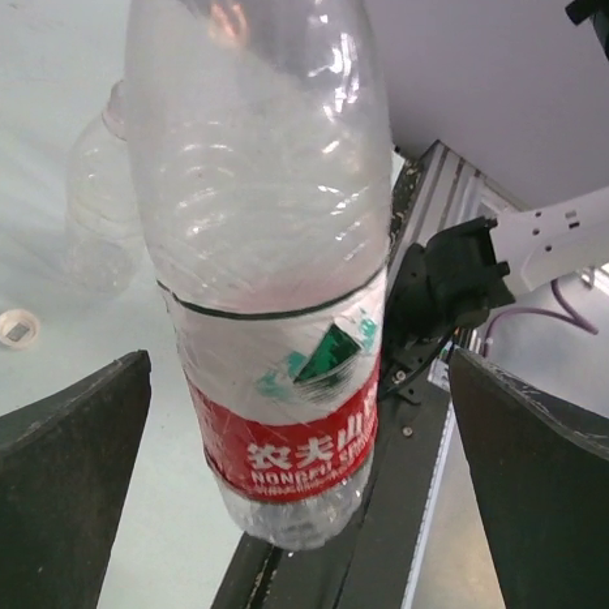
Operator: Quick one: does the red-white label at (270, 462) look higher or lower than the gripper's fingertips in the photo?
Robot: lower
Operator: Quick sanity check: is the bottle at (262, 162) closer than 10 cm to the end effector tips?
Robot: yes
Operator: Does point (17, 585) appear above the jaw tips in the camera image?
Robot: no
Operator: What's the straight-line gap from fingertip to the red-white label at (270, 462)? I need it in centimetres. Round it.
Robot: about 3 cm
